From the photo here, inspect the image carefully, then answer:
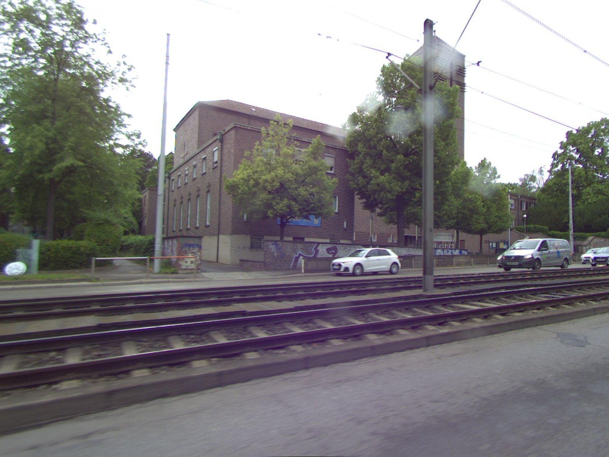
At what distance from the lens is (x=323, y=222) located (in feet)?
101

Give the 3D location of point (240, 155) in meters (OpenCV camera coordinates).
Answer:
(-4.60, -5.07, 27.04)

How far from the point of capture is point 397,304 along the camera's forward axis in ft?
27.5

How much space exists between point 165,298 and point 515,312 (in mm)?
7817

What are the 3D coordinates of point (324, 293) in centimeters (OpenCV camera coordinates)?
(51, 162, 971)

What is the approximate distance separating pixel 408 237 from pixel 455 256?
39.0 meters

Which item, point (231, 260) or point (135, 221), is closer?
point (231, 260)

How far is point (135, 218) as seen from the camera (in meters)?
63.7

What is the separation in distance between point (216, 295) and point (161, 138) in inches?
489

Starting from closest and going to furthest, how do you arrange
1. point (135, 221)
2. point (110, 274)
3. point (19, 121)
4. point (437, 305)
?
1. point (437, 305)
2. point (110, 274)
3. point (19, 121)
4. point (135, 221)

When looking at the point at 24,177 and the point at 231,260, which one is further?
the point at 231,260

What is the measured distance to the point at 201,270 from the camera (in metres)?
18.8

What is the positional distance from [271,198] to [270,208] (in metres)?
0.75

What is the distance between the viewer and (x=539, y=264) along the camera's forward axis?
21.1 meters

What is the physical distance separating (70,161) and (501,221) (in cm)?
4305

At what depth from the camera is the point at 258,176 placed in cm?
2187

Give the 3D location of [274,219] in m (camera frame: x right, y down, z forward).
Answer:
(-2.28, -0.68, 28.29)

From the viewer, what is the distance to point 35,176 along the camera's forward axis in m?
21.3

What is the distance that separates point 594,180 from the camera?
55402mm

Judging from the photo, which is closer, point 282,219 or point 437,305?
point 437,305

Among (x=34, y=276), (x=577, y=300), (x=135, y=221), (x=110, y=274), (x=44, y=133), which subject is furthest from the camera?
(x=135, y=221)

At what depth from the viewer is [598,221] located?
50551 mm

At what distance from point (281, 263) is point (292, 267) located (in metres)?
0.76
